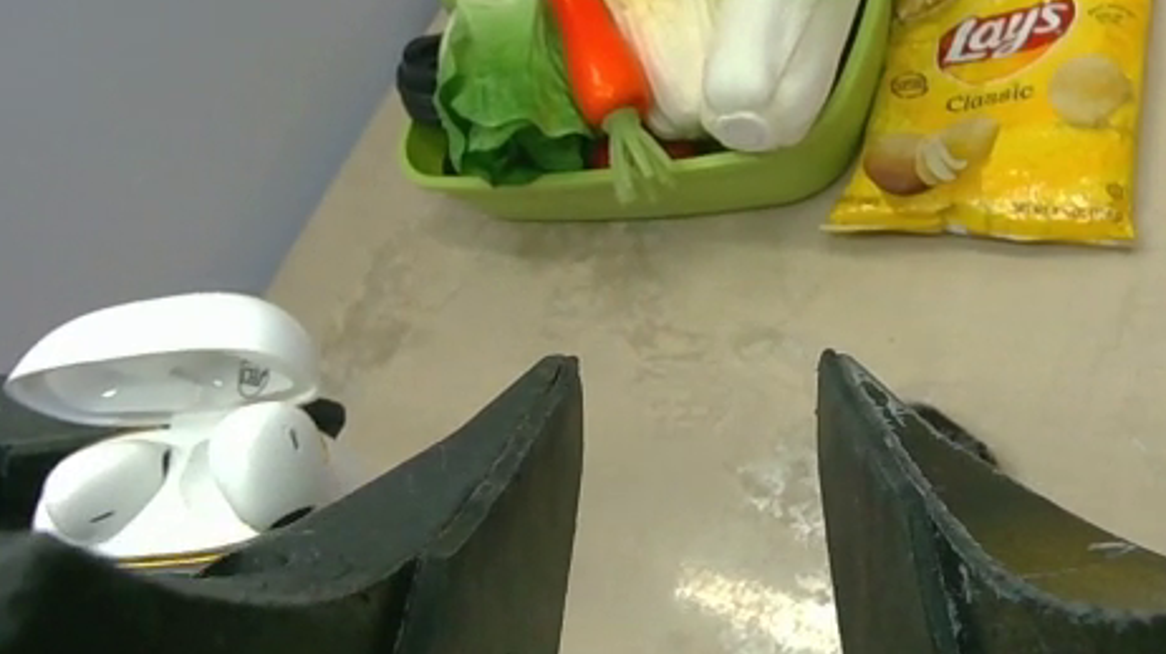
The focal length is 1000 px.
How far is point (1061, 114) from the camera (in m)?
0.551
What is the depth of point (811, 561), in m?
0.501
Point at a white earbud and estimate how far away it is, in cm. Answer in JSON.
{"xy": [266, 448], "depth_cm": 14.2}
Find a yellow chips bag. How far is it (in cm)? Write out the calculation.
Position in the image: (1000, 137)
Edges: (886, 70), (1142, 94)
Size in the image = sqrt((1142 - 886)**2 + (94 - 70)**2) = 257 px
Real size ~ 15.4 cm
Depth = focal length * real size / size in the image = 1000 * 15.4 / 257 = 59.9 cm
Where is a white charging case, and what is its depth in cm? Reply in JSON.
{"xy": [155, 367], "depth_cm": 15.2}
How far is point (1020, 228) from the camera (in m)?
0.534
